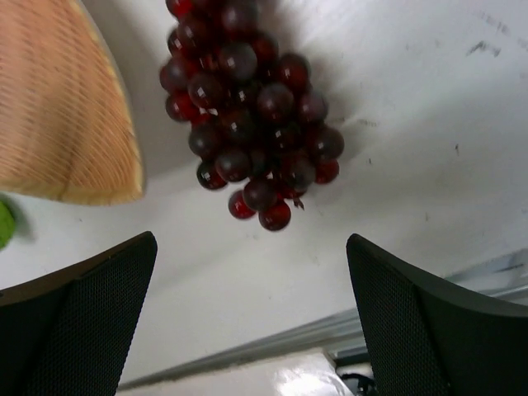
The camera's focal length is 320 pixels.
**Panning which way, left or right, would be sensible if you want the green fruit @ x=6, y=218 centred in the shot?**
left

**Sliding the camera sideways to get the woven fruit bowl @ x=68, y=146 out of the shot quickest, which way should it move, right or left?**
right

